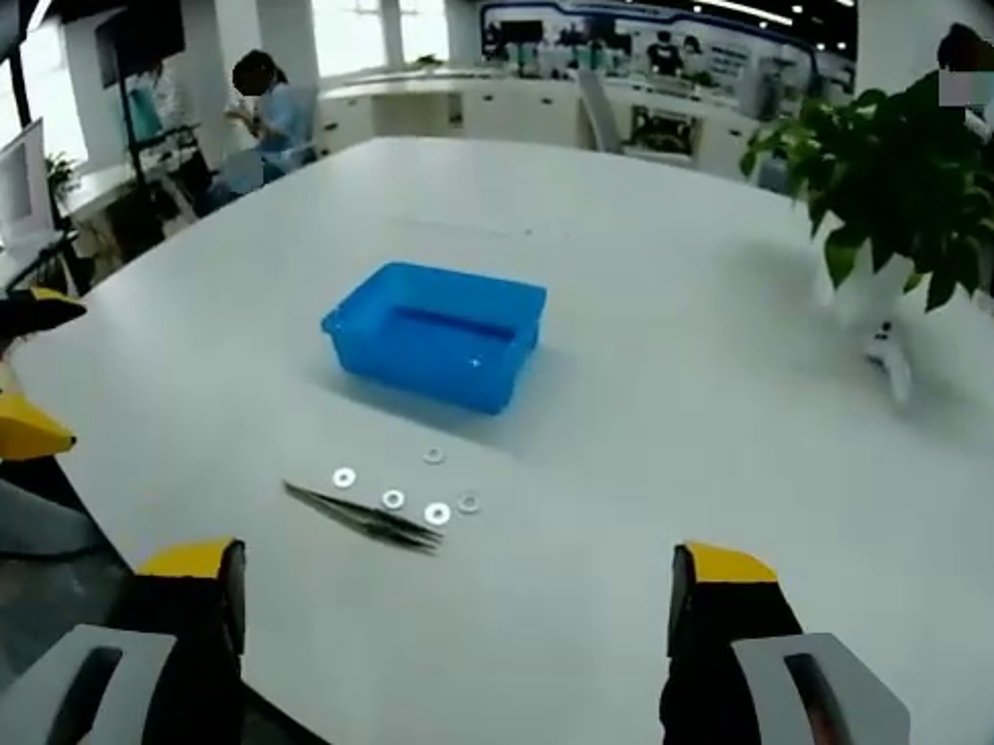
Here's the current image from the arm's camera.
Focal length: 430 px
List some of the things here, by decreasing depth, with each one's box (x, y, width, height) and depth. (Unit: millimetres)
computer monitor: [500, 20, 45, 25], 4502 mm
blue plastic bin: [322, 263, 225, 151], 404 mm
metal tweezers: [284, 482, 159, 71], 263 mm

